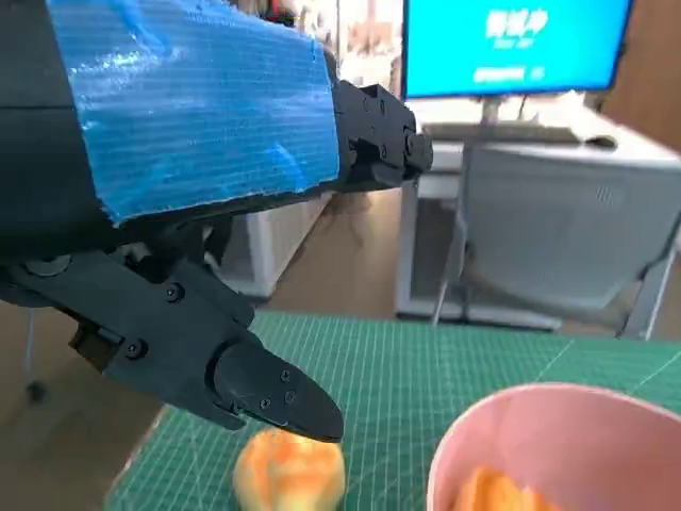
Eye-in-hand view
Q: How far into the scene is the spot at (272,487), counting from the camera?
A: 10.7 inches
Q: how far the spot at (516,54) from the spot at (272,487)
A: 47.2 inches
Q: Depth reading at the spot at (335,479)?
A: 11.2 inches
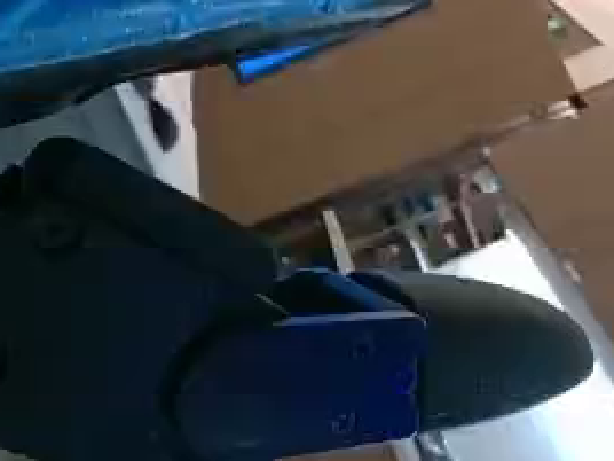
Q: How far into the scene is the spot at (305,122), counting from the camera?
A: 162.4 inches
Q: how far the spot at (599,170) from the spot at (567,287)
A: 23.8 inches
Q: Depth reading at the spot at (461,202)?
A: 149.1 inches
